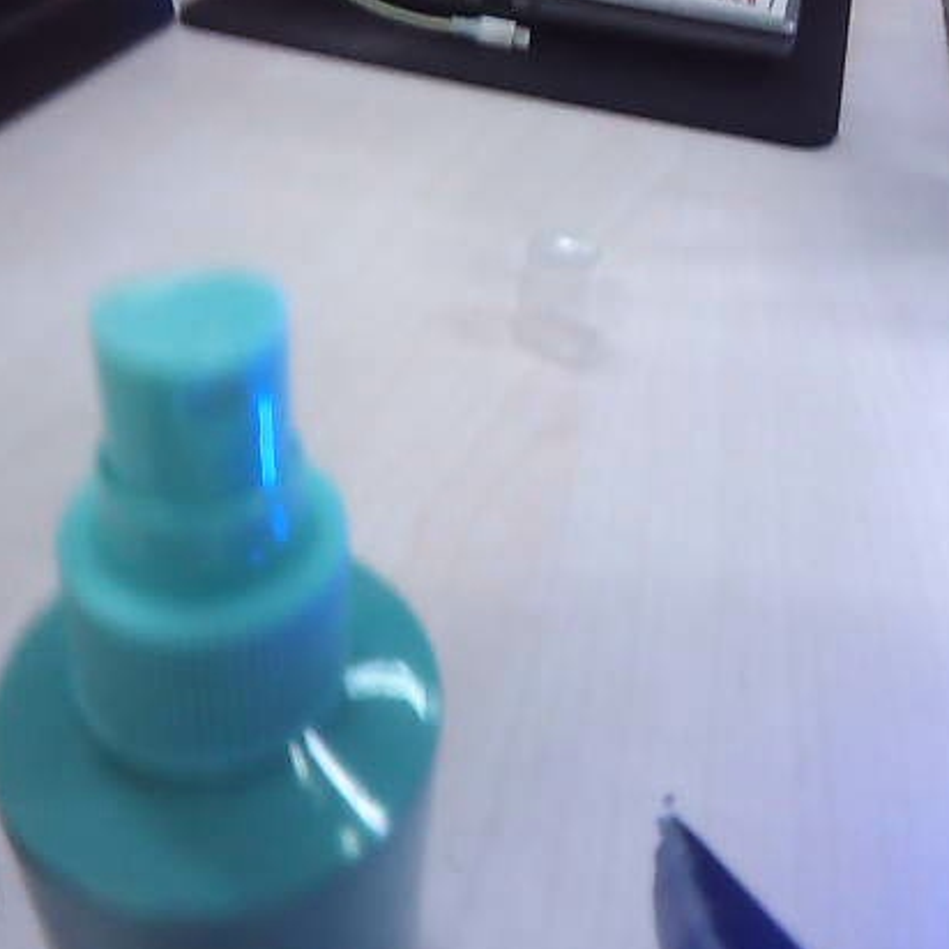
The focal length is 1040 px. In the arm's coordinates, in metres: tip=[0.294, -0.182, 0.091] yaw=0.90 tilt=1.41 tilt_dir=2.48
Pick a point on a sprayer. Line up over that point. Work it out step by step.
Sprayer: at (210, 731)
Going straight down, the gripper lands at: (311, 852)
Error right in the picture ≈ -0.008 m
Error up in the picture ≈ 0.002 m
Picture right, in the arm's axes = (cos(yaw), sin(yaw)) = (cos(0.90), sin(0.90)) = (0.622, 0.783)
Picture up, in the arm's axes = (-sin(yaw), cos(yaw)) = (-0.783, 0.622)
Move = error right * picture right + error up * picture up = -0.008 * (0.622, 0.783) + 0.002 * (-0.783, 0.622) = (-0.007, -0.005) m
New position = tip + move = (0.294, -0.182) + (-0.007, -0.005) = (0.287, -0.187) m
Length of the move = sqrt((-0.007)^2 + (-0.005)^2) = 0.009 m
Already lined up (within 0.02 m)? 0.009 < 0.02, so yes
